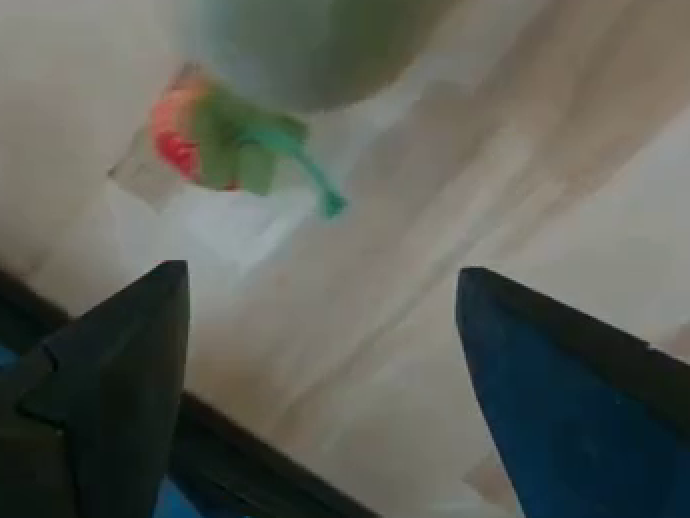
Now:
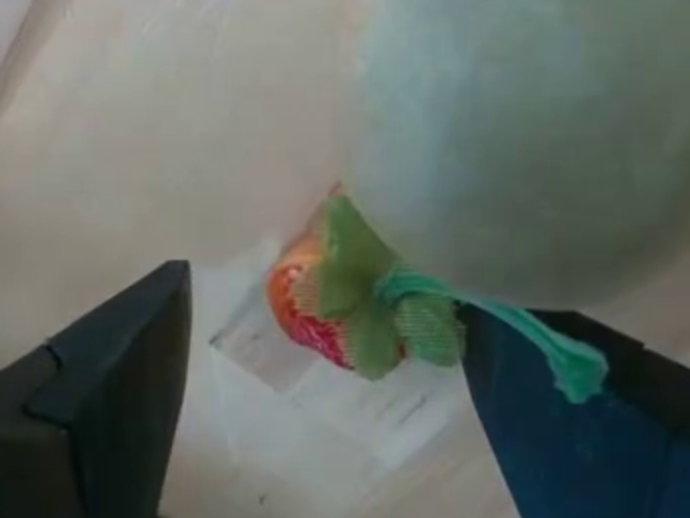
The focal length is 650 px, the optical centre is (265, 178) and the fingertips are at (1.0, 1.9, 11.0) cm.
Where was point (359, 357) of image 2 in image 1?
[210, 176]
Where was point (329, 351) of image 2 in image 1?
[192, 173]
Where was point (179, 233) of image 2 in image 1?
[84, 86]
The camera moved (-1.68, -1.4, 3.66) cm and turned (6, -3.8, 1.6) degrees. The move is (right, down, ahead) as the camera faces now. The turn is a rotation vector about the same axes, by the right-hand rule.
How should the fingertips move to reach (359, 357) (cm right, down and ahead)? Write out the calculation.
Match in image 1: (210, 176)
Lens distortion: small
With the camera's turn undone = (210, 176) rotated by (-6, 3.8, -1.6) degrees = (254, 245)
Disparity in y = 245 - 357 = -112 px
Pixels from centre = 245 - 178 = 67 px
Depth = (focal length * move down - pixels from centre * move ahead) / disparity = (650 * (-1.4) - 67 * 3.66) / (-112) = (-910 - 245.22) / (-112) = -1155.22 / (-112) = 10.3 cm
Right of the camera = (x - centre x) * depth / focal length = (359 - 265) * 10.3 / 650 = 1.5 cm
Down from the camera = (y - centre y) * depth / focal length = (357 - 178) * 10.3 / 650 = 2.8 cm
Offset = (right, down, depth) - fingertips = (1.5, 2.8, 10.3) - (1.0, 1.9, 11.0) = (0.5, 0.9, -0.7) cm
Is that point where the fingertips would close? yes
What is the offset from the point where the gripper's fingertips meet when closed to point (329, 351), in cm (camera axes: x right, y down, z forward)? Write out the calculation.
Match in image 1: (192, 173)
Lens distortion: small
With the camera's turn undone = (192, 173) rotated by (-6, 3.8, -1.6) degrees = (236, 243)
Disparity in y = 243 - 351 = -108 px
Pixels from centre = 243 - 178 = 65 px
Depth = (focal length * move down - pixels from centre * move ahead) / disparity = (650 * (-1.4) - 65 * 3.66) / (-108) = (-910 - 237.9) / (-108) = -1147.9 / (-108) = 10.6 cm
Right of the camera = (x - centre x) * depth / focal length = (329 - 265) * 10.6 / 650 = 1.0 cm
Down from the camera = (y - centre y) * depth / focal length = (351 - 178) * 10.6 / 650 = 2.8 cm
Offset = (right, down, depth) - fingertips = (1.0, 2.8, 10.6) - (1.0, 1.9, 11.0) = (0.0, 0.9, -0.4) cm
Is that point where the fingertips would close? yes
